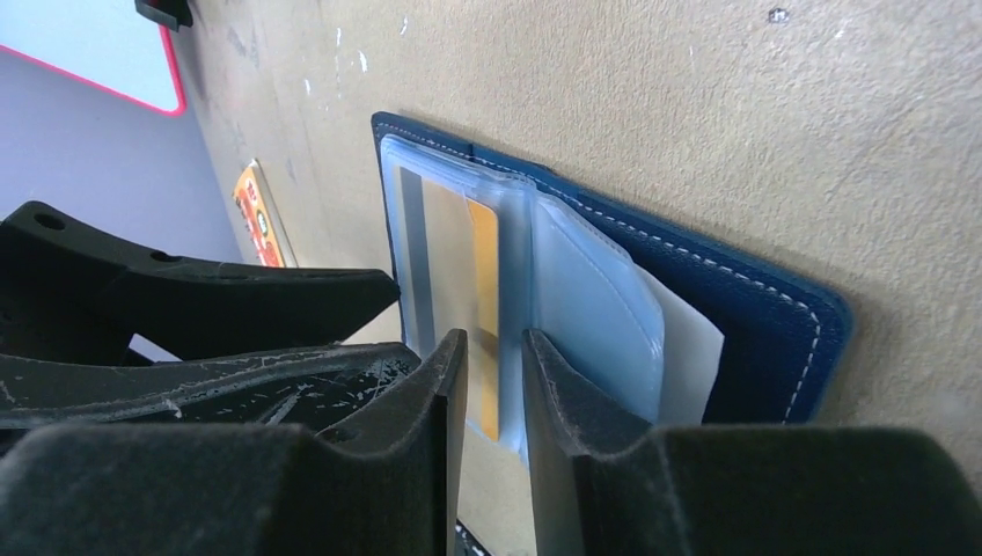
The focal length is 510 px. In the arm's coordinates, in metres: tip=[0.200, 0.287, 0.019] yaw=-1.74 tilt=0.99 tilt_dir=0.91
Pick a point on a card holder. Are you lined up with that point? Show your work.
Card holder: at (782, 317)
Where the gripper would land if lowered vertically: (495, 337)
Gap right in the picture ≈ 0.071 m
Gap up in the picture ≈ 0.038 m
Picture right, in the arm's axes = (cos(yaw), sin(yaw)) = (cos(-1.74), sin(-1.74)) = (-0.168, -0.986)
Picture up, in the arm's axes = (-sin(yaw), cos(yaw)) = (0.986, -0.168)
Move = gap right × picture right + gap up × picture up = 0.071 × (-0.168, -0.986) + 0.038 × (0.986, -0.168) = (0.026, -0.076) m
Goal = tip + move = (0.200, 0.287) + (0.026, -0.076) = (0.226, 0.211) m
Distance to move = √(0.026² + (-0.076)²) = 0.080 m
Lined up (within 0.02 m)? 0.080 ≥ 0.02, so no
